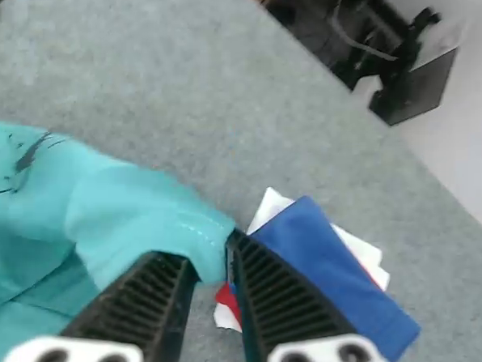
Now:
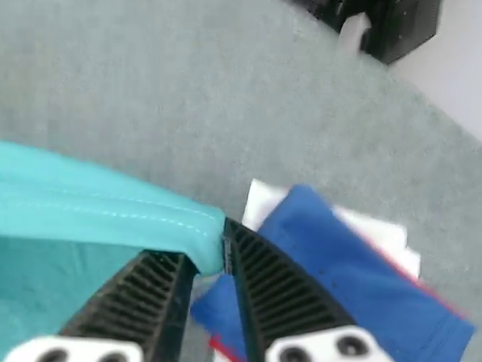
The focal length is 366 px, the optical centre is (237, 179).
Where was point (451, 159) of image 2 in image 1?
[429, 206]
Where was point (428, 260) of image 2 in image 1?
[395, 281]
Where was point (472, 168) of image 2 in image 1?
[446, 217]
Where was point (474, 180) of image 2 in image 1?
[446, 227]
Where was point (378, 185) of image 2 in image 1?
[367, 214]
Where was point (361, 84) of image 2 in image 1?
[366, 131]
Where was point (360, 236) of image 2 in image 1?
[346, 245]
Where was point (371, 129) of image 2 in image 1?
[368, 168]
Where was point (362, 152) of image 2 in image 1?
[358, 185]
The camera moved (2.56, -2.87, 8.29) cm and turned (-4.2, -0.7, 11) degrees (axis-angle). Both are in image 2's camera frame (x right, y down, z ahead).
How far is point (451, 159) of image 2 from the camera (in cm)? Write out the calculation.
In image 1: (429, 206)
Lens distortion: small
With the camera's turn undone = (429, 206) rotated by (4.2, 0.7, -11) degrees = (434, 142)
Disparity in x = 434 - 451 = -17 px
Pixels from centre = 434 - 237 = 197 px
Depth = (focal length * move right - pixels from centre * move ahead) / disparity = (366 * 2.56 - 197 * 8.29) / (-17) = (936.96 - 1633.13) / (-17) = -696.17 / (-17) = 41.0 cm
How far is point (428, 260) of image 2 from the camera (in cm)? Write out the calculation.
In image 1: (395, 281)
Lens distortion: small
With the camera's turn undone = (395, 281) rotated by (4.2, 0.7, -11) degrees = (412, 221)
Disparity in y = 221 - 260 = -39 px
Pixels from centre = 221 - 179 = 42 px
Depth = (focal length * move down - pixels from centre * move ahead) / disparity = (366 * (-2.87) - 42 * 8.29) / (-39) = (-1050.42 - 348.18) / (-39) = -1398.6 / (-39) = 35.9 cm
